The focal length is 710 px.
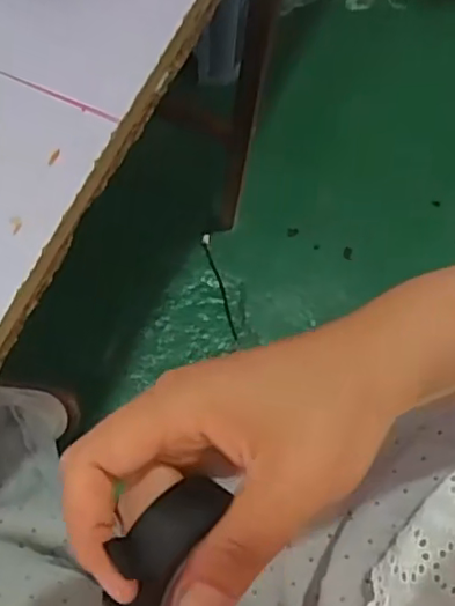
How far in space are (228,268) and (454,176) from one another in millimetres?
744

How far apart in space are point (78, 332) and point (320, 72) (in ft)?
2.589

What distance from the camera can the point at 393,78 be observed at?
1.601 meters

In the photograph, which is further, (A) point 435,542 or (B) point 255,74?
(B) point 255,74

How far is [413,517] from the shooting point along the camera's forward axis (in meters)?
0.404

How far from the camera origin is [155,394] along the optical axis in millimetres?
246

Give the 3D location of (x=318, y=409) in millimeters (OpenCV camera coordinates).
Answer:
(31, 37, 249)

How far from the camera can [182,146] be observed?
1.216 m

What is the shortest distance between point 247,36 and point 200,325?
0.613m

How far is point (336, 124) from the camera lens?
1637 mm

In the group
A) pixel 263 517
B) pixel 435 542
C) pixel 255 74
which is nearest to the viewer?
pixel 263 517

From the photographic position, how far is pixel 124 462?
0.768 feet

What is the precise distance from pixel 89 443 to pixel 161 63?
220 mm

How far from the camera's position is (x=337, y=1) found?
156.8 cm

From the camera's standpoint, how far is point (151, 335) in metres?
1.189

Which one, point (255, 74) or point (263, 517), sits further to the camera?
point (255, 74)

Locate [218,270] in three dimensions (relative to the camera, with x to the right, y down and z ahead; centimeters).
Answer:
(-1.9, -5.7, 124.7)

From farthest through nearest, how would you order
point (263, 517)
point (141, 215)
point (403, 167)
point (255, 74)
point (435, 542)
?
point (403, 167)
point (255, 74)
point (141, 215)
point (435, 542)
point (263, 517)

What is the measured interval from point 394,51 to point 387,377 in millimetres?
1460

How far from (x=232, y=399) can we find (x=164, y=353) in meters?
0.926

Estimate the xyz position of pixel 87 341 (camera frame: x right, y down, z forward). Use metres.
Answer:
(-0.256, 0.071, 1.267)

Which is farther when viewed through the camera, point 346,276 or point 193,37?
point 346,276

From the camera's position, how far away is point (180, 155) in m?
1.226
